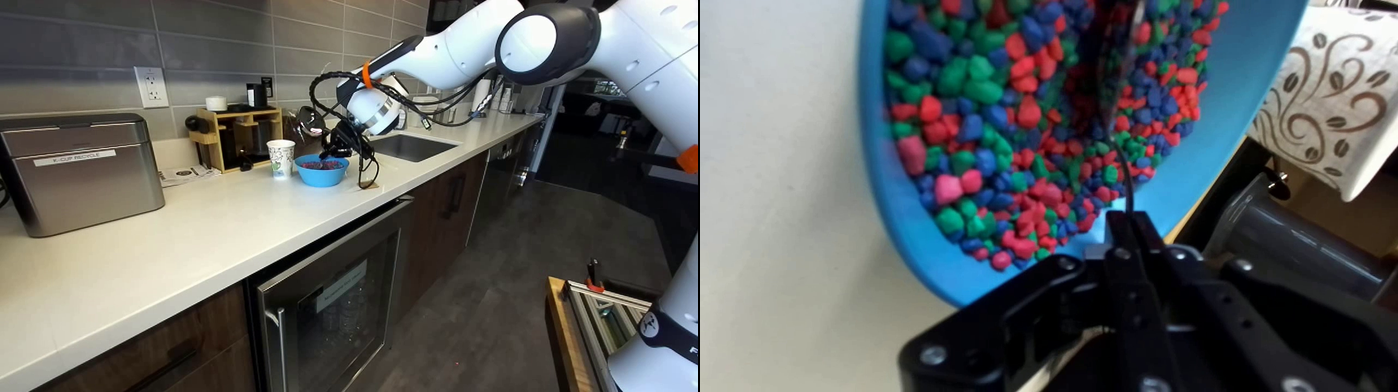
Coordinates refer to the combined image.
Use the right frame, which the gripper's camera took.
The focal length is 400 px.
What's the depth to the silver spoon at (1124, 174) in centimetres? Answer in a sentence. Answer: From the viewpoint of this photo, the silver spoon at (1124, 174) is 17.7cm away.
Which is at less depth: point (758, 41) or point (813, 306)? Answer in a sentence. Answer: Comparing point (758, 41) and point (813, 306), the smaller distance from the camera belongs to point (758, 41).
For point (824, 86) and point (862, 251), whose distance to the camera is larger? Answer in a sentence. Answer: Of point (824, 86) and point (862, 251), the camera is farther from point (862, 251).
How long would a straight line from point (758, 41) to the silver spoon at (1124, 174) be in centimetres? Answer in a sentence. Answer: Point (758, 41) and the silver spoon at (1124, 174) sit about 13.3cm from each other.
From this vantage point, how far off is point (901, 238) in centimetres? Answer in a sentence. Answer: The estimated depth of point (901, 238) from the camera is 8.3cm.
